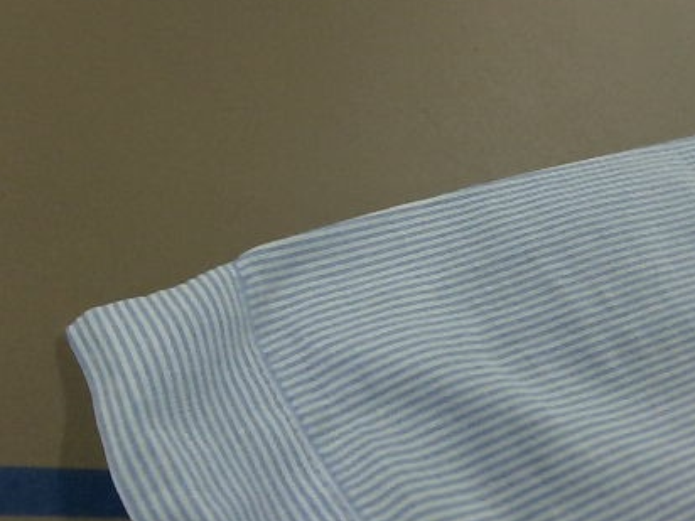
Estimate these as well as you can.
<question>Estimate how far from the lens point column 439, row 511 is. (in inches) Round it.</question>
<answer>7 in</answer>
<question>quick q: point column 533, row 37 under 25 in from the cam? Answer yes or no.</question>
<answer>Yes</answer>
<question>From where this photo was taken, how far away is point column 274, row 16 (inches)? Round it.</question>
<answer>10 in</answer>
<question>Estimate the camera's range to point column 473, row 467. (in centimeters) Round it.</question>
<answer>19 cm</answer>
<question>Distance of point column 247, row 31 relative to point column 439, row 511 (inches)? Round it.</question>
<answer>6 in</answer>
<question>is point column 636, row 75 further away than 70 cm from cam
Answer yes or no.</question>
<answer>No</answer>
